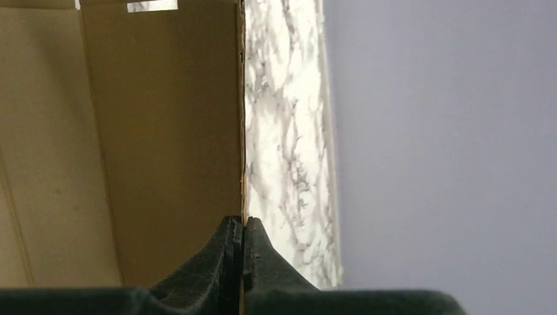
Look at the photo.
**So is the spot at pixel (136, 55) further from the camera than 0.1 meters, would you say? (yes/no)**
Yes

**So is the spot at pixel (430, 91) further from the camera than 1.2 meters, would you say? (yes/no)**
No

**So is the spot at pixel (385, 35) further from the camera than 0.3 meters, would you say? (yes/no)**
Yes

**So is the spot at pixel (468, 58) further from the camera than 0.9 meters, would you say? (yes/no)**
No

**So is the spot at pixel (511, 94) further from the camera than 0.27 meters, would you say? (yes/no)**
Yes

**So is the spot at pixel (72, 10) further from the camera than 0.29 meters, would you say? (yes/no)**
No

